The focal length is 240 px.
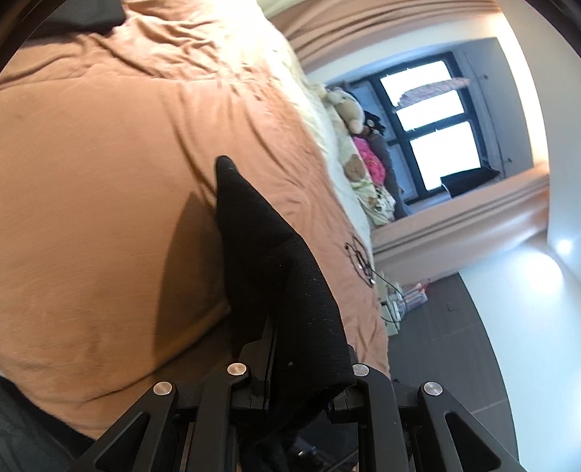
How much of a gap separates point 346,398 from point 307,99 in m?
1.292

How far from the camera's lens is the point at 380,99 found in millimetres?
2086

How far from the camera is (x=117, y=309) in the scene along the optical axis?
0.150 m

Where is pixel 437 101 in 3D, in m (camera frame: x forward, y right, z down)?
(1.935, 1.527, -1.462)

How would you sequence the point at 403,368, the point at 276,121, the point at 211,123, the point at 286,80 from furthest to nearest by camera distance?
1. the point at 403,368
2. the point at 286,80
3. the point at 276,121
4. the point at 211,123

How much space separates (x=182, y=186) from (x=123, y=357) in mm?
210

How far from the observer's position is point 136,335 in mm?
155

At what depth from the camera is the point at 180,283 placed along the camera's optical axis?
0.222 meters

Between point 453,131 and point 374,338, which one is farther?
point 453,131

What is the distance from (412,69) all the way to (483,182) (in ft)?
4.351

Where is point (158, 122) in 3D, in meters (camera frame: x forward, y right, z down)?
(0.274, -0.181, -0.161)

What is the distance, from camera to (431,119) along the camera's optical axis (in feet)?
6.773

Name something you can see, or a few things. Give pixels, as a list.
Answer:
- rumpled tan bedspread (94, 162)

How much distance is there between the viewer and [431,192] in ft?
8.120

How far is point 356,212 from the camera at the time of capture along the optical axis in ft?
4.798

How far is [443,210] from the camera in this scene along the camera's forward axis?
1.595 meters

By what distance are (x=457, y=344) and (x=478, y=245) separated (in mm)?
867

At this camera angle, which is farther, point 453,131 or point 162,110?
point 453,131
